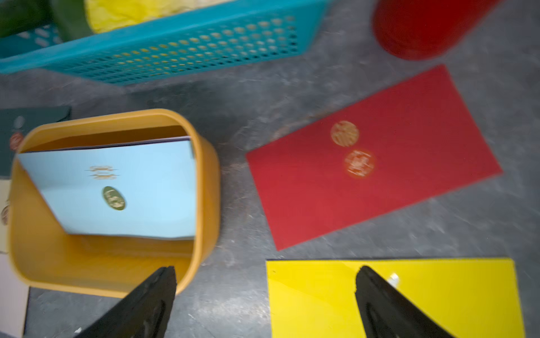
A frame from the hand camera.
Which vertical edge of the picture, right or left, is furthest from the red paper envelope located at [398, 149]? -> left
If the gripper slid straight sideways into the bright yellow paper envelope located at [464, 292], which side of the bright yellow paper envelope located at [464, 292], as the camera sees it, would take the hit, left or right? -> left
If you guide a person facing the camera toward the shallow mustard-yellow plastic tub located at [100, 265] by clock directions, with 12 straight ahead, is it closer to 3 o'clock or 9 o'clock? -> 3 o'clock
